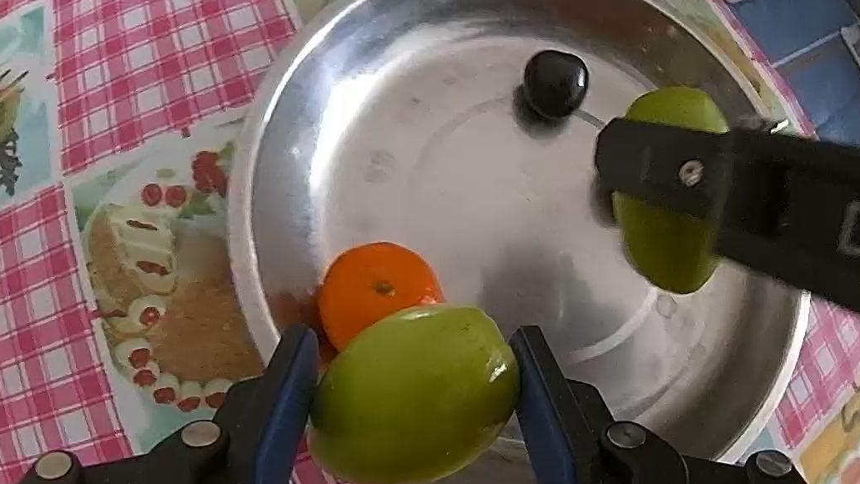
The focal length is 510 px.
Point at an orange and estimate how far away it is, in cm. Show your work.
Location: (378, 286)
Endpoints: (318, 313), (425, 260)
Apparent size = √((425 - 318)² + (313 - 260)²) = 119 px
Physical size ≈ 3.8 cm
Distance from the camera = focal length × physical size / apparent size = 510 × 3.8 / 119 = 16.3 cm
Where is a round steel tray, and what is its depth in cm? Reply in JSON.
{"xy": [399, 82], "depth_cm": 21.6}
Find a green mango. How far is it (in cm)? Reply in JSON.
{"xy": [415, 395], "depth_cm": 9.7}
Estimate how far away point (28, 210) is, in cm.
18.2
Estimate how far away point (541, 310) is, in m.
0.189
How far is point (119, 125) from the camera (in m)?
0.201
